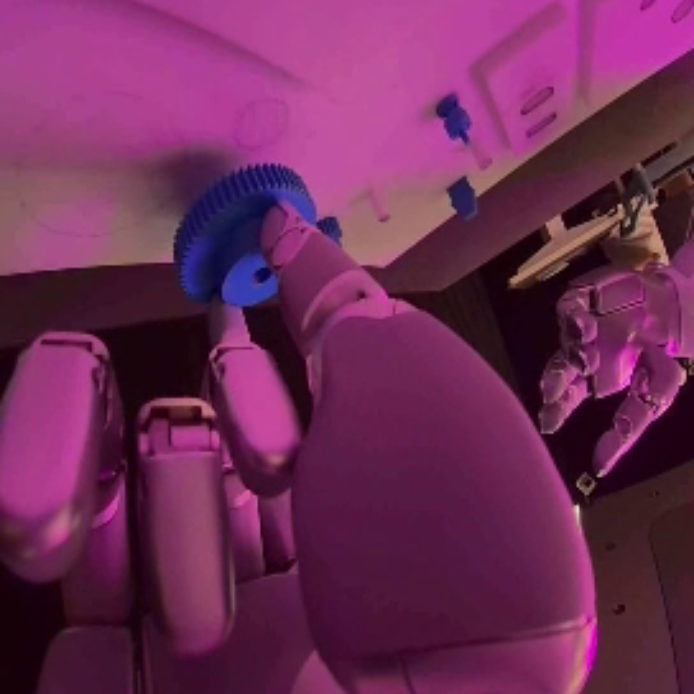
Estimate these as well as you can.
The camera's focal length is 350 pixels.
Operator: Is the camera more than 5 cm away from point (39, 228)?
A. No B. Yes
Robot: B
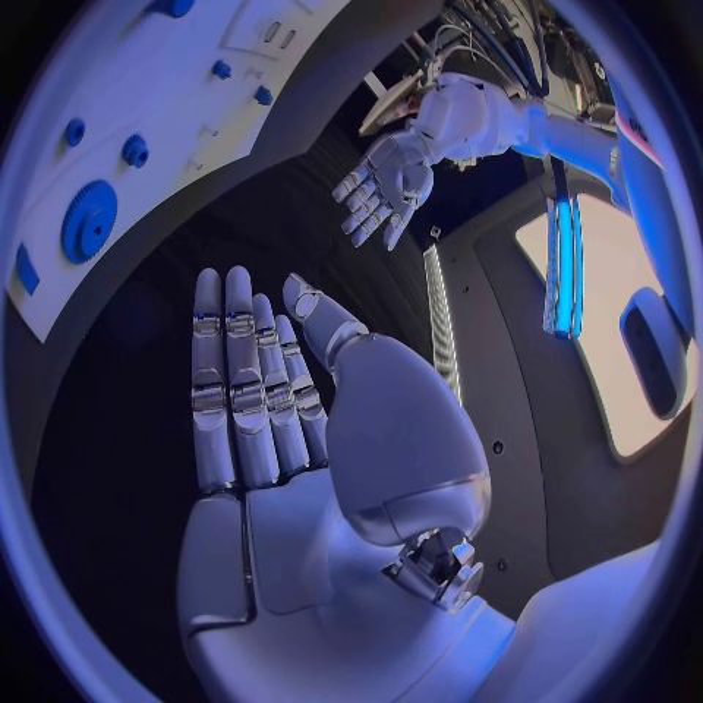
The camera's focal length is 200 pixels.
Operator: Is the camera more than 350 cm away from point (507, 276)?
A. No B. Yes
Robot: A
